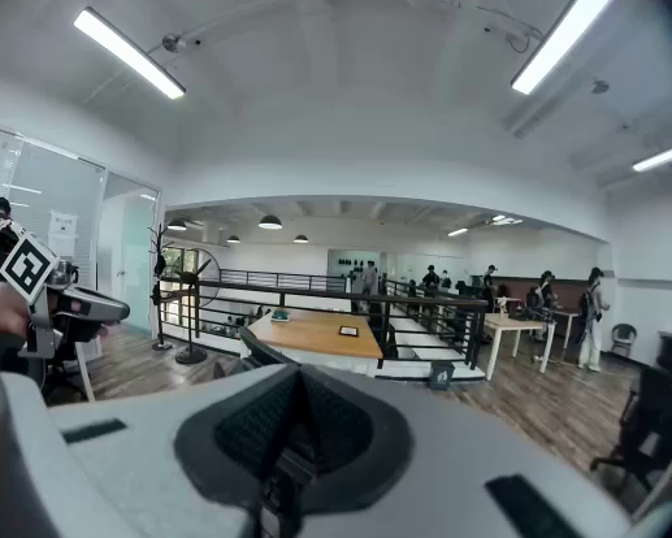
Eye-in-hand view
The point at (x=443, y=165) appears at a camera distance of 2.28m.
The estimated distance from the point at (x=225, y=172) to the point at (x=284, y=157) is 0.86m.
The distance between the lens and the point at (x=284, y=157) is 2.27m.
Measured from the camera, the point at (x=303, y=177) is 2.26m away.
